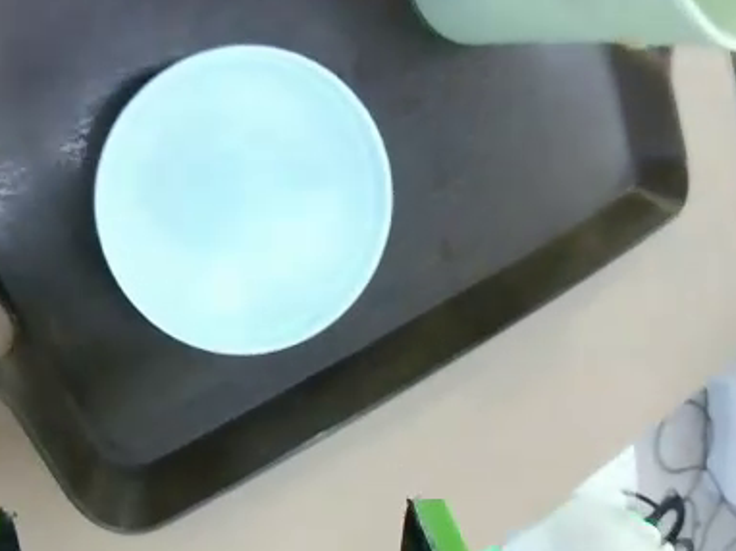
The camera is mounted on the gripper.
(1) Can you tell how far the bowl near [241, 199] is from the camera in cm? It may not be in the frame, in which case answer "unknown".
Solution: Approximately 24.8 cm.
